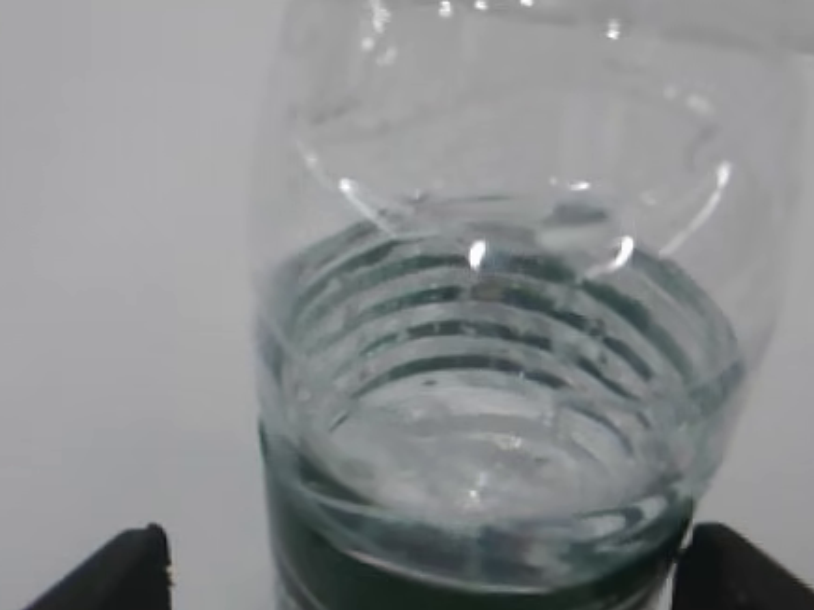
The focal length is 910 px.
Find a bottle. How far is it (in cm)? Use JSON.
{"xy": [529, 155], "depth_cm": 33.3}
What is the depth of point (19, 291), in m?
0.258
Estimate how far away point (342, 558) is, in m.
0.102
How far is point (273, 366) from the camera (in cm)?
23.8
